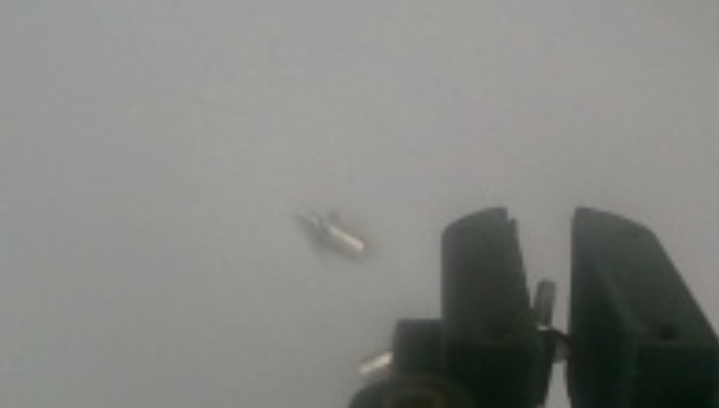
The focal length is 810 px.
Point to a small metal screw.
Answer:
(542, 317)

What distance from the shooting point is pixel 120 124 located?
21.0 cm

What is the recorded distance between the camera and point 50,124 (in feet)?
0.707

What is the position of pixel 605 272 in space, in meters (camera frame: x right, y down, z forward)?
(0.028, 0.008, 0.087)

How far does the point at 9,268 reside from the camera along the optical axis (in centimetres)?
20.2

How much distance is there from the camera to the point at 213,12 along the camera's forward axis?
0.217 m

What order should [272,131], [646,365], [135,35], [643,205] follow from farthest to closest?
1. [135,35]
2. [272,131]
3. [643,205]
4. [646,365]

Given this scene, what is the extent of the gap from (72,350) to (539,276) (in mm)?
106

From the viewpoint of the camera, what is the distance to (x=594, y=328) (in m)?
0.088

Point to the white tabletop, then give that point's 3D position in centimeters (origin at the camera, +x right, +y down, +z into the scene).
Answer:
[53,79], at (-7.7, -3.2, 22.1)

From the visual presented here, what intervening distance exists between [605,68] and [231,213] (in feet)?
0.306

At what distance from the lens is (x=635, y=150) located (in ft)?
0.570

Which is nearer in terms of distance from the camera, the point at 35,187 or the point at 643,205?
the point at 643,205

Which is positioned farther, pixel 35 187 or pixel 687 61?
pixel 35 187

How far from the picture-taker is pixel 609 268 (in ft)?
0.288

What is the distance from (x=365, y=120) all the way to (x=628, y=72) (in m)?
0.062

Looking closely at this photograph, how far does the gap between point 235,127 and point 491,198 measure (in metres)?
0.066

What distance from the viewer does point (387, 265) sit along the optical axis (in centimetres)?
17.8

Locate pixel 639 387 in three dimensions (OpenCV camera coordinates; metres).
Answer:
(0.026, 0.017, 0.073)
